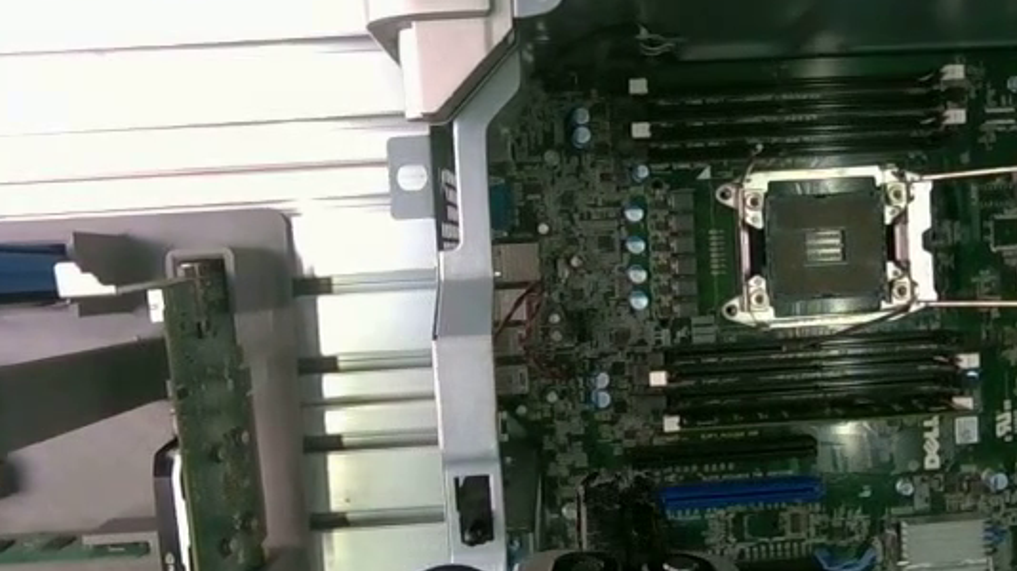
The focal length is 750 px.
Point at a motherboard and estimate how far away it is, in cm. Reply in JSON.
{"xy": [800, 292], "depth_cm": 36.0}
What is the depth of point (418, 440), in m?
0.377
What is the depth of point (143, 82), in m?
0.368
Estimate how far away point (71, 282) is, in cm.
24.7
